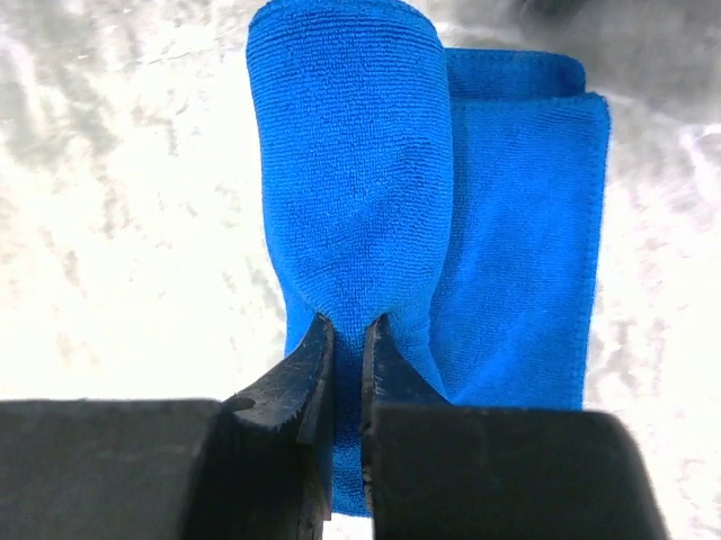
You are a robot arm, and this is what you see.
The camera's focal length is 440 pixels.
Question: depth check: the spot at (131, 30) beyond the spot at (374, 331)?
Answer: Yes

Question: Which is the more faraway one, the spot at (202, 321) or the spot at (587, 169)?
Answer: spot at (202, 321)

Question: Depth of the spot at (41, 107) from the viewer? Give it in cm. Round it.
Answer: 19

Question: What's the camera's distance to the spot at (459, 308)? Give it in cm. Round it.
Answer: 17

